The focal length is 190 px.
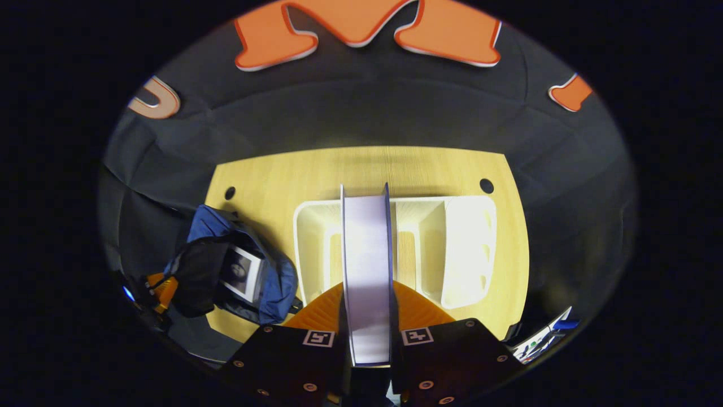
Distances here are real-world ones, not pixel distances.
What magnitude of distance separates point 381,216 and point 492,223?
0.865 feet

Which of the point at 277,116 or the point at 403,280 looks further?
the point at 403,280

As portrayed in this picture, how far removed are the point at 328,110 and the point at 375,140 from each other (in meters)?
0.199

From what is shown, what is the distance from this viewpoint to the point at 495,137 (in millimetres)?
375

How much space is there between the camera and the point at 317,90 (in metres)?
0.250

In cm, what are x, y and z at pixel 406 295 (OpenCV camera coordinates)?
(3.2, 7.3, 11.7)

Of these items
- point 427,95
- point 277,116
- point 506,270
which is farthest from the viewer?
point 506,270

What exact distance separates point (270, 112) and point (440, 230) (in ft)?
1.442

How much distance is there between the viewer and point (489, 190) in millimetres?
483

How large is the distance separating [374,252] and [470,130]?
45.2 cm

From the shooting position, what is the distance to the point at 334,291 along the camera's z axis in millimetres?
129

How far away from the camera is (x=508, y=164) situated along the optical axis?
511 mm

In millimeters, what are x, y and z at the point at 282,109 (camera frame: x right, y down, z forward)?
(-167, -232, 296)

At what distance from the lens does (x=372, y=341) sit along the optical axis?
114 millimetres

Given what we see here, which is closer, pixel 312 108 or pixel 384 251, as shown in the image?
pixel 384 251

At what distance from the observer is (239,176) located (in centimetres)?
55.4

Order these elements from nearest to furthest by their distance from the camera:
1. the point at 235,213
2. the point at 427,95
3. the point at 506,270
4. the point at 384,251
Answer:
the point at 384,251 → the point at 427,95 → the point at 506,270 → the point at 235,213

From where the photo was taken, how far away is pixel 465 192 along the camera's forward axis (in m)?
0.488

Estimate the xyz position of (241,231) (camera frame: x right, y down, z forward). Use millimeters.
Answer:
(-314, 69, 390)

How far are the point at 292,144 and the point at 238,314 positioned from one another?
0.646 metres

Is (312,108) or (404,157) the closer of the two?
(312,108)

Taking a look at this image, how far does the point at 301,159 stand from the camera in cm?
55.5

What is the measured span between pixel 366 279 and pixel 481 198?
0.277 meters
